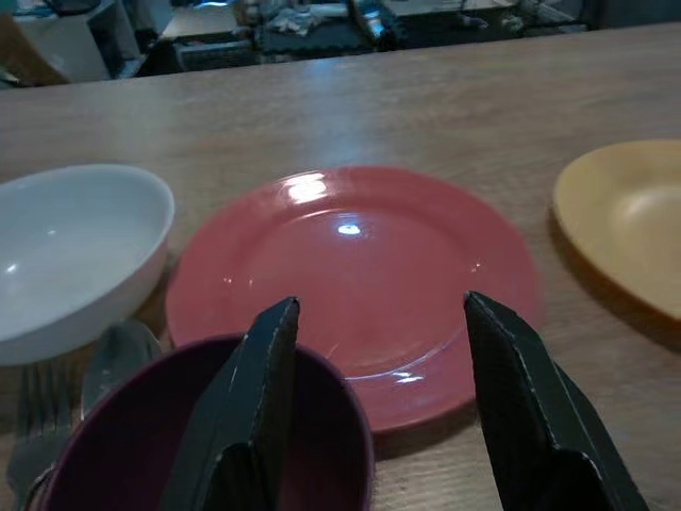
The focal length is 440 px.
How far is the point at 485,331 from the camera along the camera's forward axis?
3.65 inches

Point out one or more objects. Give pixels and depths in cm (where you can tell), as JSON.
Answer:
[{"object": "fork", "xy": [27, 446], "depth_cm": 19.6}, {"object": "dark purple cup", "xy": [137, 435]}]

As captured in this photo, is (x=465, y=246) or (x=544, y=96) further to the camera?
(x=544, y=96)

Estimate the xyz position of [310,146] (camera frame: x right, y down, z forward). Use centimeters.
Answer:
(-3.3, -9.9, 40.4)

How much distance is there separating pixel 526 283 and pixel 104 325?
0.728 ft

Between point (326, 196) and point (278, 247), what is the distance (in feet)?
0.195

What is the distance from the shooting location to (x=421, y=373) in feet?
0.660

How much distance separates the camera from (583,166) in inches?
12.33

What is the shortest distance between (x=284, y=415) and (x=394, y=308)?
0.156m

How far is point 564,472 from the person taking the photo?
65 mm

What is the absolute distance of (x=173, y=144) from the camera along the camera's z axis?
1.407 ft

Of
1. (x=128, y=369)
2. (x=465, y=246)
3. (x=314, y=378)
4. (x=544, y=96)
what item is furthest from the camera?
(x=544, y=96)

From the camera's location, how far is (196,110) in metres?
0.488

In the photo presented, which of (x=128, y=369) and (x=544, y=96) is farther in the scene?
(x=544, y=96)

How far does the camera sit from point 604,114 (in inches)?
16.52

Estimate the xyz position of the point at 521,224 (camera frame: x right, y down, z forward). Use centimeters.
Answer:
(11.8, -1.9, 29.2)

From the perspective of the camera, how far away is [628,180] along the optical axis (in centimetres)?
30.4

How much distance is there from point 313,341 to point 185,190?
0.201 metres
